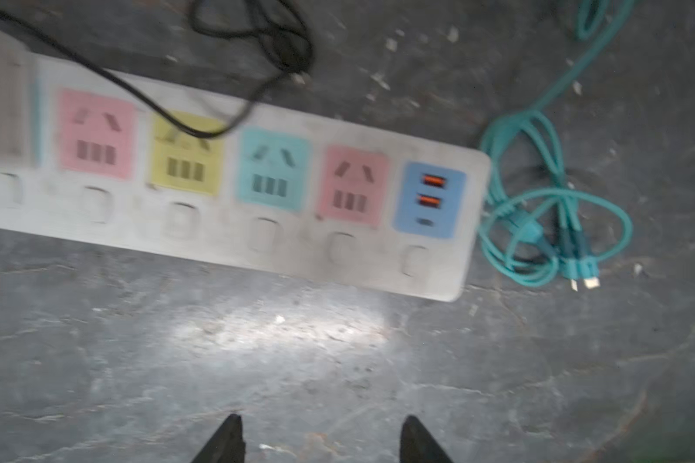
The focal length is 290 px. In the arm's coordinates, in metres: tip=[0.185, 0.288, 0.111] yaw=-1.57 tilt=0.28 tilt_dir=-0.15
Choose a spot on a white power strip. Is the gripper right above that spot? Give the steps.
White power strip: pixel (311, 196)
Spot straight below the gripper: (313, 311)
Error right in the picture ≈ -0.002 m
Error up in the picture ≈ 0.070 m
Picture right, in the arm's axes = (cos(yaw), sin(yaw)) = (cos(-1.57), sin(-1.57)) = (0.001, -1.000)
Picture up, in the arm's axes = (-sin(yaw), cos(yaw)) = (1.000, 0.001)
Move = error right · picture right + error up · picture up = -0.002 · (0.001, -1.000) + 0.070 · (1.000, 0.001) = (0.070, 0.002) m
Target = tip + move = (0.185, 0.288) + (0.070, 0.002) = (0.255, 0.290) m
Length of the move = √(0.070² + 0.002²) = 0.070 m
Lined up (within 0.02 m)? 0.070 ≥ 0.02, so no
